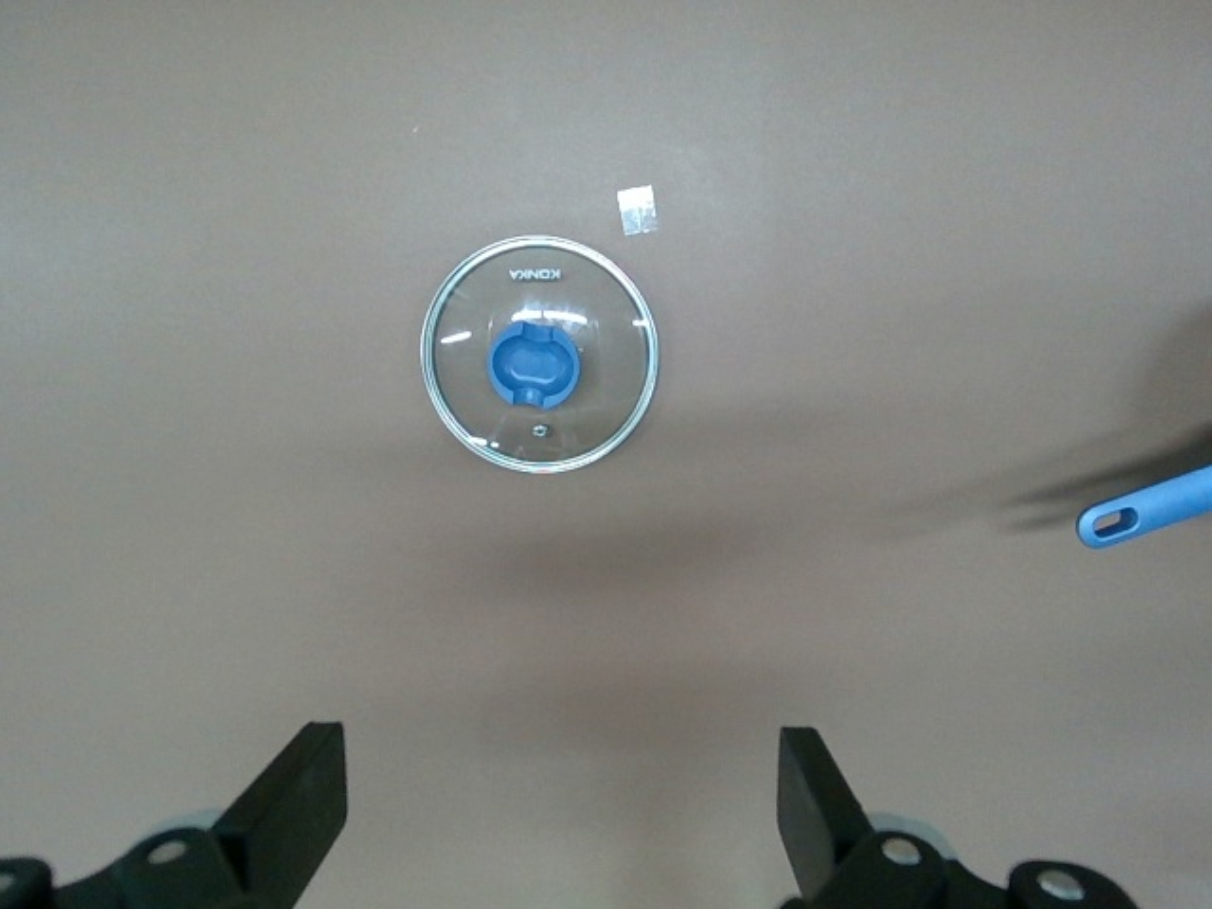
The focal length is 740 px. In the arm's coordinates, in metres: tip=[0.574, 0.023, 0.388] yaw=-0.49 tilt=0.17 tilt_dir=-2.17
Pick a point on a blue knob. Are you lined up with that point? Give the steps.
Blue knob: pixel (533, 358)
Going straight down, the gripper lands at: (608, 410)
Error right in the picture ≈ -0.048 m
Error up in the picture ≈ 0.043 m
Picture right, in the arm's axes = (cos(yaw), sin(yaw)) = (cos(-0.49), sin(-0.49)) = (0.882, -0.471)
Picture up, in the arm's axes = (-sin(yaw), cos(yaw)) = (0.471, 0.882)
Move = error right × picture right + error up × picture up = -0.048 × (0.882, -0.471) + 0.043 × (0.471, 0.882) = (-0.022, 0.061) m
New position = tip + move = (0.574, 0.023) + (-0.022, 0.061) = (0.552, 0.084) m
Length of the move = √((-0.022)² + 0.061²) = 0.065 m
Lined up (within 0.02 m)? 0.065 ≥ 0.02, so no
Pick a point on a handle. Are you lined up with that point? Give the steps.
Handle: pixel (1112, 521)
Going straight down, the gripper lands at: (608, 410)
Error right in the picture ≈ 0.324 m
Error up in the picture ≈ -0.059 m
Picture right, in the arm's axes = (cos(yaw), sin(yaw)) = (cos(-0.49), sin(-0.49)) = (0.882, -0.471)
Picture up, in the arm's axes = (-sin(yaw), cos(yaw)) = (0.471, 0.882)
Move = error right × picture right + error up × picture up = 0.324 × (0.882, -0.471) + (-0.059) × (0.471, 0.882) = (0.258, -0.205) m
New position = tip + move = (0.574, 0.023) + (0.258, -0.205) = (0.832, -0.182) m
Length of the move = √(0.258² + (-0.205)²) = 0.330 m
Lined up (within 0.02 m)? 0.330 ≥ 0.02, so no
